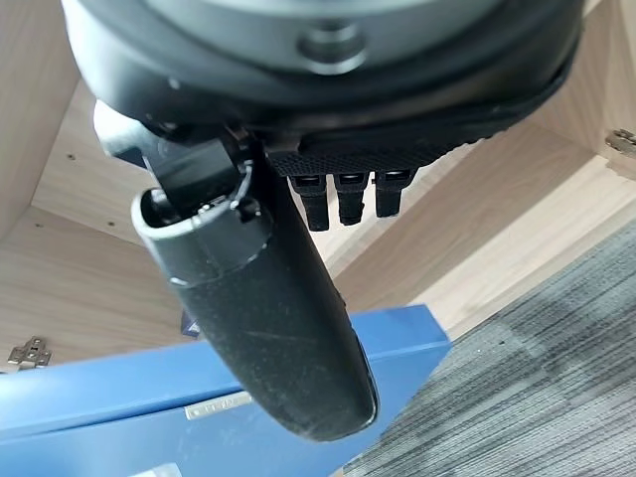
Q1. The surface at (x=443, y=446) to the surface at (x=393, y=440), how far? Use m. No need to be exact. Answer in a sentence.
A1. That's roughly 0.12 metres.

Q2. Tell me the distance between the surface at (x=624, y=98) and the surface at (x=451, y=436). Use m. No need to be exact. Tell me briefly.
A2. Roughly 0.62 metres.

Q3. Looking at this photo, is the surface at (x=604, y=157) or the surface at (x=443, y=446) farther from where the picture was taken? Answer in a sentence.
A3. The surface at (x=443, y=446) lies farther out.

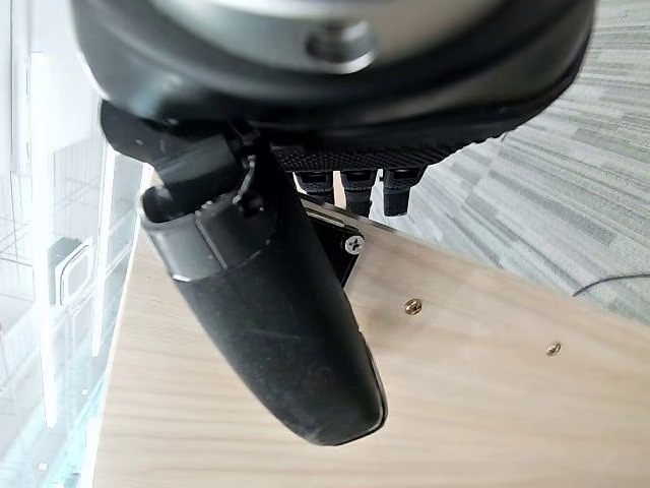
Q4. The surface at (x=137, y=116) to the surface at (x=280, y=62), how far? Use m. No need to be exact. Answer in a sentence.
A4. That's roughly 0.03 metres.

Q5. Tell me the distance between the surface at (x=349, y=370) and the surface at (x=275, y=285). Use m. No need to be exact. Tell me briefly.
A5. Roughly 0.03 metres.

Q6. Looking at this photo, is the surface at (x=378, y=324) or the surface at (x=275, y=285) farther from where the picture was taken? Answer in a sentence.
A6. The surface at (x=378, y=324) lies farther out.

